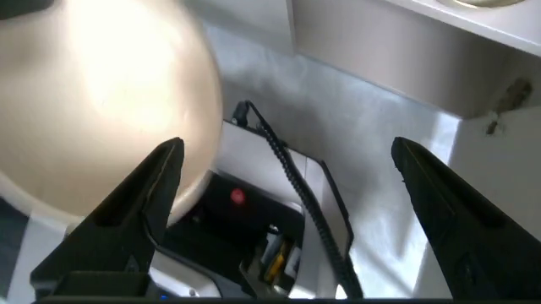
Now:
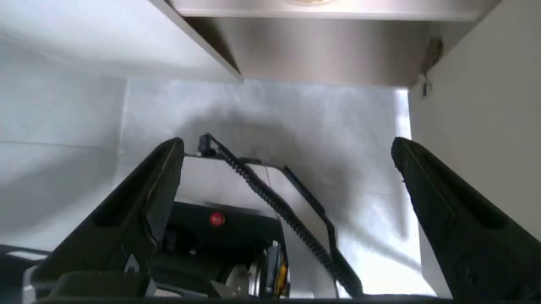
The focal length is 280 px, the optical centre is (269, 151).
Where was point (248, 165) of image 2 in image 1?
[287, 149]
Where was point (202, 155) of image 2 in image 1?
[238, 124]
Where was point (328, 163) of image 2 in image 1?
[349, 165]
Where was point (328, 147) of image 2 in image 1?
[354, 149]
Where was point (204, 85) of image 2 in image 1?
[244, 44]
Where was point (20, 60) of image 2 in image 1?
out of view
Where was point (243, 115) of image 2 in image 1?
[276, 89]
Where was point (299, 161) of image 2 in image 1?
[321, 154]
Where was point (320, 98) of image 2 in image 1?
[362, 97]
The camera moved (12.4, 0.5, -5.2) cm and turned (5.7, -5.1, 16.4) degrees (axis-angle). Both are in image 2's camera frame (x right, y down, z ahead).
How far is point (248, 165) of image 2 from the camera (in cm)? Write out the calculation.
In image 1: (287, 149)
Lens distortion: small
Without the rotation = (287, 149) rotated by (-5.7, 5.1, -16.4) degrees = (315, 168)
Shift in x = 315 - 248 = 67 px
Pixels from centre = 315 - 269 = 46 px
Depth = (focal length × move right - pixels from centre × move ahead) / shift = (280 × 12.4 - 46 × (-5.2)) / 67 = (3472 - (-239.2)) / 67 = 3711.2 / 67 = 55.4 cm
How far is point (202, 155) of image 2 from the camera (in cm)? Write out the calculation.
In image 1: (238, 124)
Lens distortion: small
Without the rotation = (238, 124) rotated by (-5.7, 5.1, -16.4) degrees = (260, 158)
Shift in x = 260 - 202 = 58 px
Pixels from centre = 260 - 269 = -9 px
Depth = (focal length × move right - pixels from centre × move ahead) / shift = (280 × 12.4 - (-9) × (-5.2)) / 58 = (3472 - 46.8) / 58 = 3425.2 / 58 = 59.1 cm
